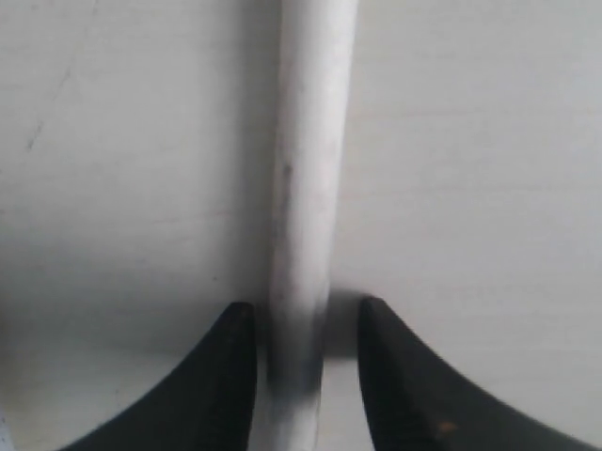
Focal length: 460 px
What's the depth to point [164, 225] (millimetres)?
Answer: ~116 millimetres
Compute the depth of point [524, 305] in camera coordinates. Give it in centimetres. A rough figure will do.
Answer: ~13 centimetres
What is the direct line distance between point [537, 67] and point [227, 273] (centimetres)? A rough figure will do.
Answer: ~9 centimetres
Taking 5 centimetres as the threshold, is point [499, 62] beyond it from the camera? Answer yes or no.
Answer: Yes
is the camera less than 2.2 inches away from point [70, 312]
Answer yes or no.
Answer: No
